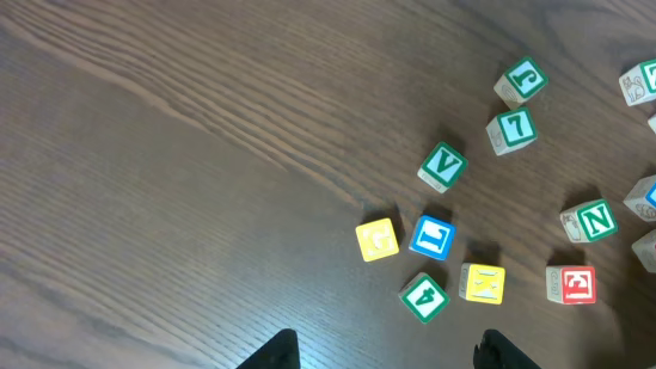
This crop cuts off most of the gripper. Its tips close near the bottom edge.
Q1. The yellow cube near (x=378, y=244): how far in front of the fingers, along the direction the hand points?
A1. I'd say 20.7 cm.

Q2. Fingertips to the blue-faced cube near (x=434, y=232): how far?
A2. 23.3 cm, roughly.

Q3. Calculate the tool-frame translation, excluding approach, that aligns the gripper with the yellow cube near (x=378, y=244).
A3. The sideways and vertical offset from the gripper's axis to the yellow cube near (x=378, y=244) is 0.6 cm to the left and 9.1 cm down.

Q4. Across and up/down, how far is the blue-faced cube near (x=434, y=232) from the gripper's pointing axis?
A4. Shift 4.1 cm to the right and 8.3 cm down.

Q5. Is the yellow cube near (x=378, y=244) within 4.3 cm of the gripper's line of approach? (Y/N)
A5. N

